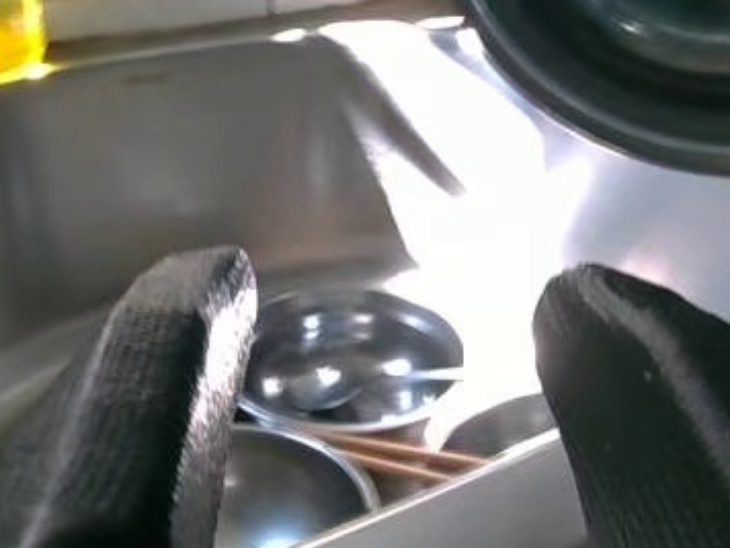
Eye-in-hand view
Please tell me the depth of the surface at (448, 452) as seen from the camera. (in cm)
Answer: about 45.4 cm
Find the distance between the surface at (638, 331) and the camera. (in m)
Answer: about 0.080 m
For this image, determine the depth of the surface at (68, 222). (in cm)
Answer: about 55.1 cm
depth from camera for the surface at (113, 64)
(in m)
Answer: about 0.550 m
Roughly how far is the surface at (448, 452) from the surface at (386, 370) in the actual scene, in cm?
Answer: about 11.0 cm
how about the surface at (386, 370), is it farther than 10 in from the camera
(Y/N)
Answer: Y
